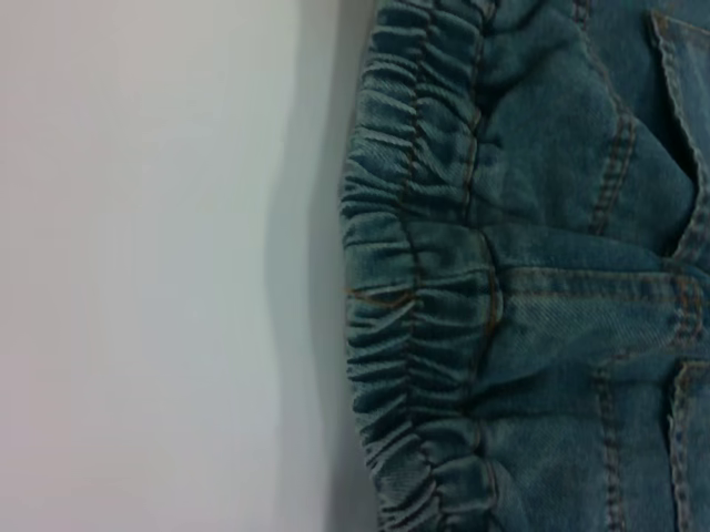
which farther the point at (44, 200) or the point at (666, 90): The point at (666, 90)
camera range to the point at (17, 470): 0.159 meters
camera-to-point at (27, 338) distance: 0.163 meters
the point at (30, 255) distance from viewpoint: 0.165 meters
